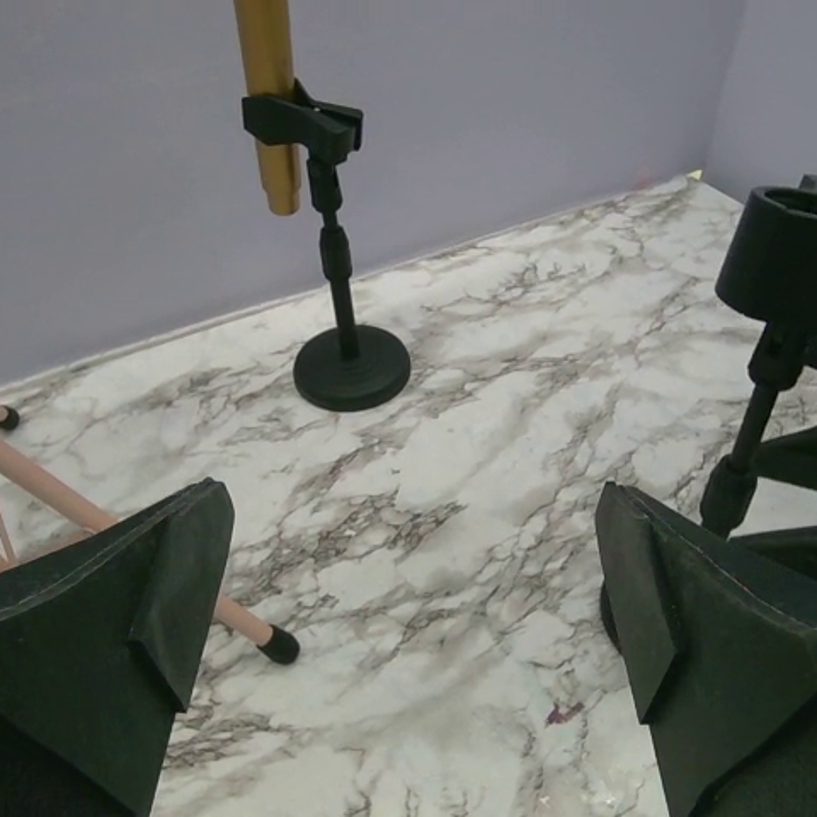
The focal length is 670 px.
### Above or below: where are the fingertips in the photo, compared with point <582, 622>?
Above.

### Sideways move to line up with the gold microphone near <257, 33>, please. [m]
Left 0.113 metres.

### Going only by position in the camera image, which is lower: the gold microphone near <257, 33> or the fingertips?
The fingertips.

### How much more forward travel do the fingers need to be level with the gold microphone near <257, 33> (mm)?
Approximately 383 millimetres.

